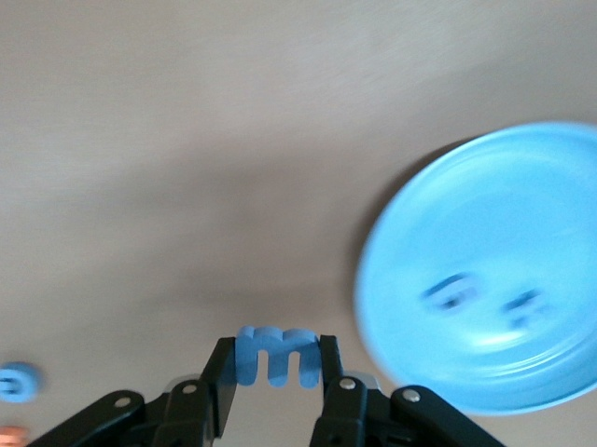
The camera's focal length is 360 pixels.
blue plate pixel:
[486, 299]
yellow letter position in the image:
Not in view
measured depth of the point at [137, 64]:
0.214 m
